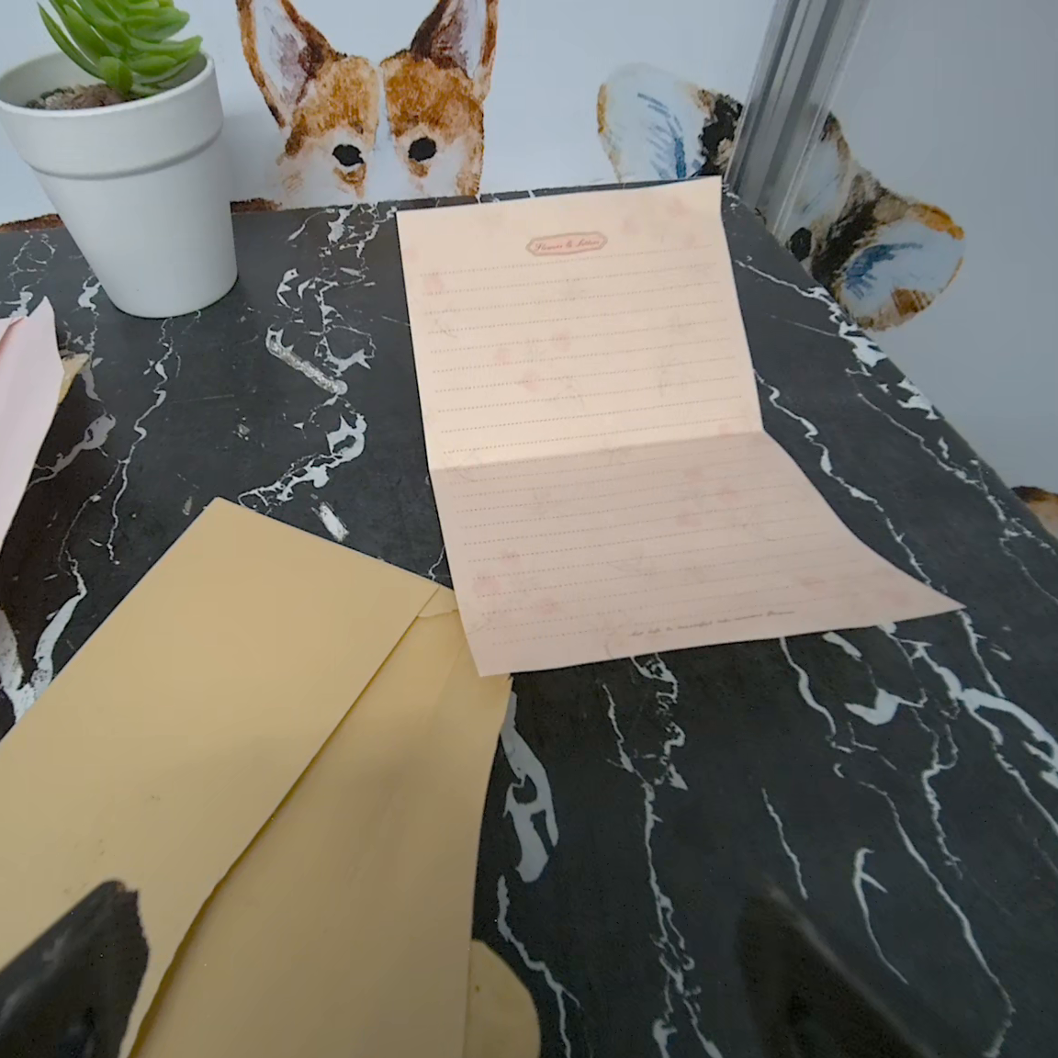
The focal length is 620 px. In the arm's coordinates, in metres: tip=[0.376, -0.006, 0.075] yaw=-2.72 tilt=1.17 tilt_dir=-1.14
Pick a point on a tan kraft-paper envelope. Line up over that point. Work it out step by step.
Tan kraft-paper envelope: pixel (175, 761)
Spot straight below the gripper: (448, 979)
Offset right in the image: about -0.077 m
Offset up in the image: about 0.048 m
Image right, in the arm's axes = (cos(yaw), sin(yaw)) = (cos(-2.72), sin(-2.72)) = (-0.912, -0.409)
Image up, in the arm's axes = (-sin(yaw), cos(yaw)) = (0.409, -0.912)
Move = offset right * image right + offset up * image up = -0.077 * (-0.912, -0.409) + 0.048 * (0.409, -0.912) = (0.090, -0.012) m
New position = tip + move = (0.376, -0.006) + (0.090, -0.012) = (0.466, -0.018) m
Distance to move = sqrt(0.090^2 + (-0.012)^2) = 0.091 m
Lined up to begin with (within 0.02 m)? 0.091 >= 0.02, so no
